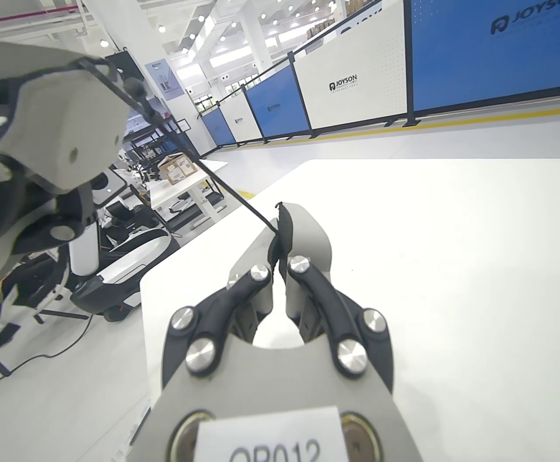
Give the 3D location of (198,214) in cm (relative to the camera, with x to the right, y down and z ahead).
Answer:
(-102.3, -10.1, 239.7)

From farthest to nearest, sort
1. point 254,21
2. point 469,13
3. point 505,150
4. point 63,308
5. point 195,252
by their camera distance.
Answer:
point 254,21
point 63,308
point 469,13
point 505,150
point 195,252

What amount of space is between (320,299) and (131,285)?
1.90 metres

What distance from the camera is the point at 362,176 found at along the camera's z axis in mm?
441

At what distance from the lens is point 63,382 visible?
4.305 feet

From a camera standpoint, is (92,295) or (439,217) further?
(92,295)

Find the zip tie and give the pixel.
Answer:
(196,161)

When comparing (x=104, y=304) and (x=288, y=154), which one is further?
(x=288, y=154)

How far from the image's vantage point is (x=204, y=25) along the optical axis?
15.269 ft

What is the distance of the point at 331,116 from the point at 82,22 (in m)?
4.79

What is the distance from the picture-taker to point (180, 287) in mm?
380

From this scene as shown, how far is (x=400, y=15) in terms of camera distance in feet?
5.45

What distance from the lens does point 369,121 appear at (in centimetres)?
239.4

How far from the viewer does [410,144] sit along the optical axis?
5.729ft

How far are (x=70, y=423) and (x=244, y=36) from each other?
704.7cm

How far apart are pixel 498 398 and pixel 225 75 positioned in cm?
652.0

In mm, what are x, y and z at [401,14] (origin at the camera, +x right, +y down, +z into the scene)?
(999, -1759, 1654)

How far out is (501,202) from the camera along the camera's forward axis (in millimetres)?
258
